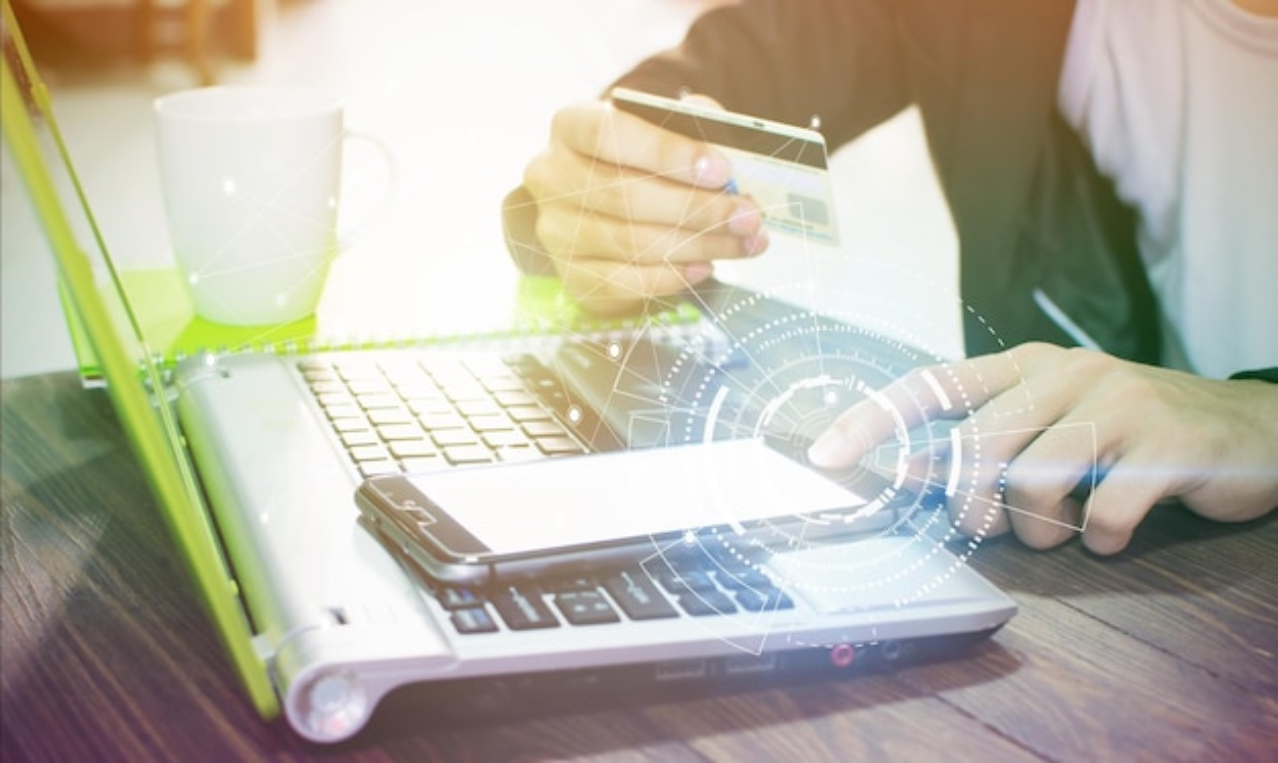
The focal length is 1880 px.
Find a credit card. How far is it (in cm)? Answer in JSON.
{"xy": [756, 160], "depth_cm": 62.2}
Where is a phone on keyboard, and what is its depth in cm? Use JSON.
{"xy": [609, 509], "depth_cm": 49.4}
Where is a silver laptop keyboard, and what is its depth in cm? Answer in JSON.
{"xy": [495, 433], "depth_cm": 56.8}
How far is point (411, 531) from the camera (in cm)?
46.9
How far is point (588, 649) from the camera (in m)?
0.439
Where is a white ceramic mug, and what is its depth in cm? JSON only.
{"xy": [252, 196], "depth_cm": 68.0}
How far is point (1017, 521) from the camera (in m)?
0.545
